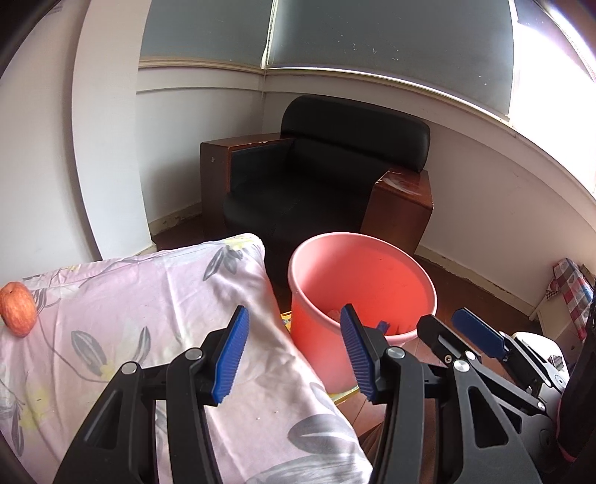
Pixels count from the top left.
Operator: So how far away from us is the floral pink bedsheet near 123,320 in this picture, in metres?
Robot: 0.228 metres
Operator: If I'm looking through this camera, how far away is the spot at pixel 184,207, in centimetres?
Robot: 130.5 centimetres
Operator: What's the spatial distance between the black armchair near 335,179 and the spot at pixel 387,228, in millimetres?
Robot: 535 millimetres
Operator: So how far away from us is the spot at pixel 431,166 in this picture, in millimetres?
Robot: 1038 millimetres
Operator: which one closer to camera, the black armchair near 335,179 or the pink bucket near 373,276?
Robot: the pink bucket
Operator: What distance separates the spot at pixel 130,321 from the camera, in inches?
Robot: 9.1 inches
